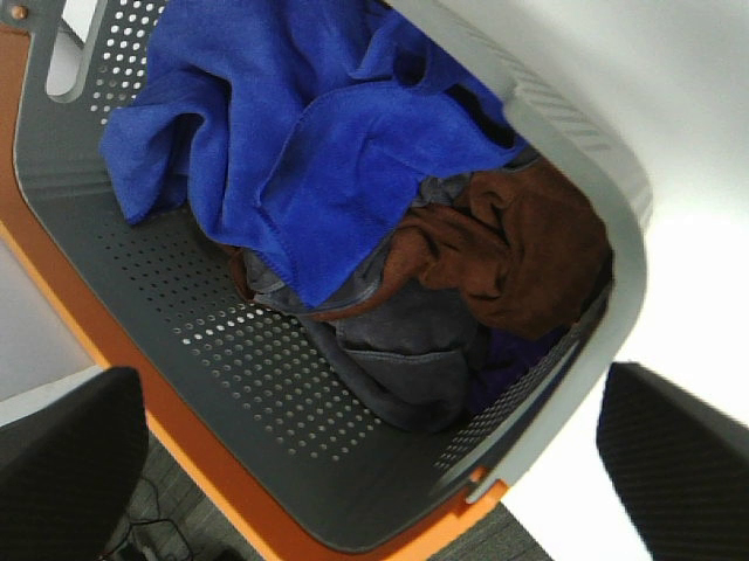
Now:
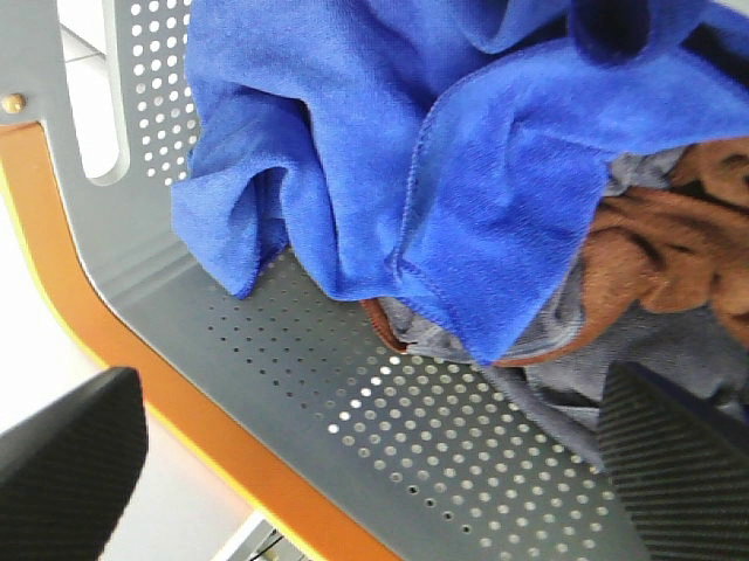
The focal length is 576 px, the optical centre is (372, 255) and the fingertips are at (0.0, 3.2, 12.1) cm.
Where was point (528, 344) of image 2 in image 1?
[341, 301]
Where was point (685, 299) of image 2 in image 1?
[445, 280]
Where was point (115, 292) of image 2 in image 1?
[31, 186]
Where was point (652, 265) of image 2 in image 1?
[430, 253]
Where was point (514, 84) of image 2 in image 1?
[370, 111]
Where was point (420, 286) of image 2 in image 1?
[277, 245]
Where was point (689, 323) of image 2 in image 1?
[444, 298]
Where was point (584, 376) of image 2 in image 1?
[373, 329]
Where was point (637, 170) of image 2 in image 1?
[435, 192]
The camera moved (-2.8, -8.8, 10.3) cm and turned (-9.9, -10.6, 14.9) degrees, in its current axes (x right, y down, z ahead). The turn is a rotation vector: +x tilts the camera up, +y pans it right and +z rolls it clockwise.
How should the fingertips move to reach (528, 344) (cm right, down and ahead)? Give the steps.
In image 1: (341, 301)
Lens distortion: small
With the camera's turn undone = (341, 301) rotated by (9.9, 10.6, -14.9) degrees = (447, 195)
Disparity in y = 195 − 344 = -149 px
Pixels from centre = 195 − 255 = -60 px
Depth = (focal length × move down − pixels from centre × move ahead) ÷ disparity = (576 × (-8.8) − (-60) × 10.3) ÷ (-149) = (-5068.8 − (-618)) ÷ (-149) = -4450.8 ÷ (-149) = 29.9 cm
Right of the camera = (x − centre x) × depth ÷ focal length = (528 − 372) × 29.9 ÷ 576 = 8.1 cm
Down from the camera = (y − centre y) × depth ÷ focal length = (344 − 255) × 29.9 ÷ 576 = 4.6 cm
From the fingertips = (right, down, depth) − fingertips = (8.1, 4.6, 29.9) − (0.0, 3.2, 12.1) = (8.1, 1.4, 17.8) cm
Between the fingers? no
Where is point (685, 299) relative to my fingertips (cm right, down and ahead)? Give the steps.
In image 1: (445, 280)
Lens distortion: small
With the camera's turn undone = (445, 280) rotated by (9.9, 10.6, -14.9) degrees = (549, 145)
Disparity in y = 145 − 299 = -154 px
Pixels from centre = 145 − 255 = -110 px
Depth = (focal length × move down − pixels from centre × move ahead) ÷ disparity = (576 × (-8.8) − (-110) × 10.3) ÷ (-154) = (-5068.8 − (-1133)) ÷ (-154) = -3935.8 ÷ (-154) = 25.6 cm
Right of the camera ≈ 13.7 cm
Down from the camera ≈ 2.0 cm
From the fingertips = (right, down, depth) − fingertips = (13.7, 2.0, 25.6) − (0.0, 3.2, 12.1) = (13.7, -1.2, 13.5) cm
Between the fingers? no
